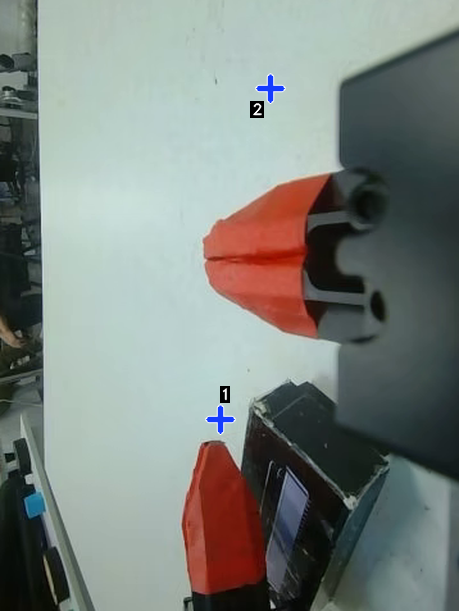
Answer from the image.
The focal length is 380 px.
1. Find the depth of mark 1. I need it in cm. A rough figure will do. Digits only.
27
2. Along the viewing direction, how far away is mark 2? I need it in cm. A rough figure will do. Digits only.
17
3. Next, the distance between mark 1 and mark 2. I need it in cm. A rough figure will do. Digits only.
21
